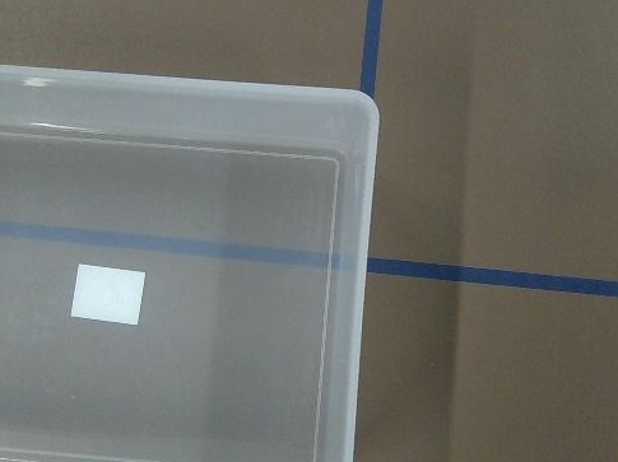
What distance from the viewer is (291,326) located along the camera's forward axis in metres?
0.39

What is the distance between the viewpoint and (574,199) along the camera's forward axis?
15.51 inches

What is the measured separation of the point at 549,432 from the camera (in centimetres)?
38.4

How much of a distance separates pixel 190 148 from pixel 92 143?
0.07 metres

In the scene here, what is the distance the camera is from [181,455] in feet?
1.27

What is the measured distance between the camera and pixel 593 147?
396mm

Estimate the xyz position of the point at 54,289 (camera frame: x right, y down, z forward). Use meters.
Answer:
(-0.169, 0.039, 0.394)

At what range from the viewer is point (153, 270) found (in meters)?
0.40

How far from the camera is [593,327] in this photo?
388mm

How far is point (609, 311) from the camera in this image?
1.276 ft

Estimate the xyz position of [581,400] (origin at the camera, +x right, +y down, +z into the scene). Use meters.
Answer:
(0.177, 0.110, 0.386)

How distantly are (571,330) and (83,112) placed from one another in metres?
0.34

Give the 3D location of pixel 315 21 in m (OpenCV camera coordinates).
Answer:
(0.004, -0.144, 0.404)

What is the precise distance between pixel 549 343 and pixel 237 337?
20.4cm

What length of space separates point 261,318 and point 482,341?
0.14 metres

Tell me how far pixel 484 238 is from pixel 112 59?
279mm

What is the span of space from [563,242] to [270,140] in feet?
0.67

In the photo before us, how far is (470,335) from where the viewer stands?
0.39 m
